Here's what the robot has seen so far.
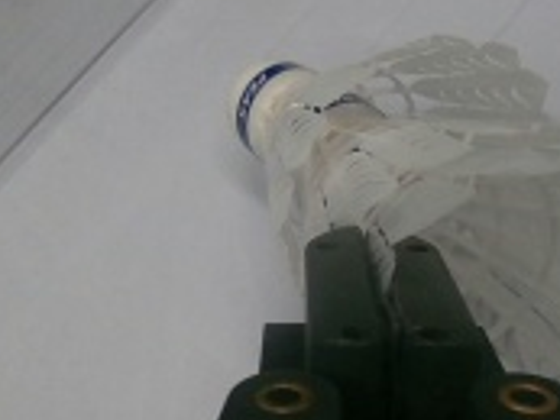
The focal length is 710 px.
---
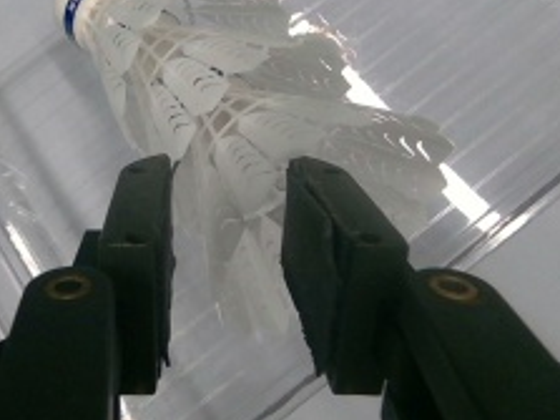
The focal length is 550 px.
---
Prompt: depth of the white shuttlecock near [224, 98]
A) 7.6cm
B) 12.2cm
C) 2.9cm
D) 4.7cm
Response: B)

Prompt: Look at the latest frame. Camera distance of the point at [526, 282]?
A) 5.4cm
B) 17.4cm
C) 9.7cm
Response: B)

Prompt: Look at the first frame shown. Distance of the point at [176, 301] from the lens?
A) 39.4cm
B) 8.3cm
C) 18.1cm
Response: C)

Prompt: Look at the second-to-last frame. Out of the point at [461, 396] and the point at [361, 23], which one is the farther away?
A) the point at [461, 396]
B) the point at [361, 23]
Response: B)

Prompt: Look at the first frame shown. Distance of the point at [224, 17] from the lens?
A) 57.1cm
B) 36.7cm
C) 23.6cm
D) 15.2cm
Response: C)

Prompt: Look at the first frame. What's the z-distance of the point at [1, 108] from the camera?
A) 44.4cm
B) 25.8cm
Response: B)

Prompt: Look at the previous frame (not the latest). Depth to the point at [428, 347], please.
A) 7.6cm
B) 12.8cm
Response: A)

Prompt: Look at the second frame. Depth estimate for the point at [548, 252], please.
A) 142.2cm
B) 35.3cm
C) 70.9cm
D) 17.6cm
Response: D)

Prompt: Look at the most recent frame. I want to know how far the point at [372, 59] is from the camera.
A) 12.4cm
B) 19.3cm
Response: B)

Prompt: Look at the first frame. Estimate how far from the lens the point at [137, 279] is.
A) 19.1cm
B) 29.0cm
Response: A)

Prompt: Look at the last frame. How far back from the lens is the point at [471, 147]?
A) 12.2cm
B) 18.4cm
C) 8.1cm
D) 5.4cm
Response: B)

